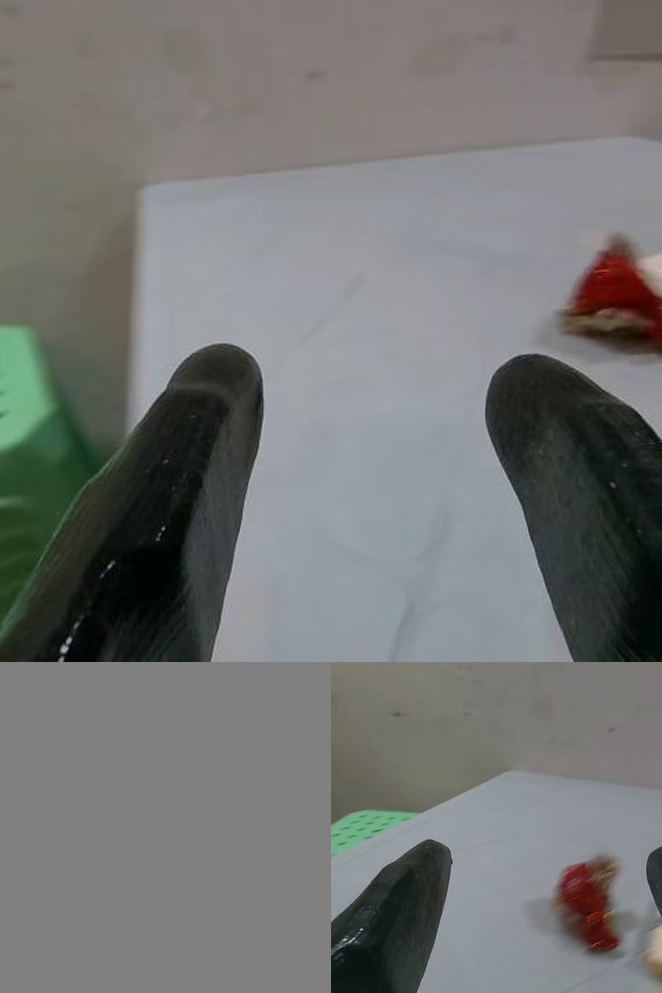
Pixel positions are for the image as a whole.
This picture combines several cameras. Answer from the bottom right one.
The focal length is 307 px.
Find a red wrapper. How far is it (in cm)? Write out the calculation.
Location: (588, 904)
Edge pixels: (586, 862), (588, 949)
Span in the image = sqrt((588 - 586)**2 + (949 - 862)**2) = 87 px
Physical span ~ 6.9 cm
Depth = focal length * physical span / span in the image = 307 * 6.9 / 87 = 24.3 cm
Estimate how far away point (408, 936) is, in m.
0.068
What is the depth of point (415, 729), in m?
0.848
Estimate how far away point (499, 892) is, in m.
0.299
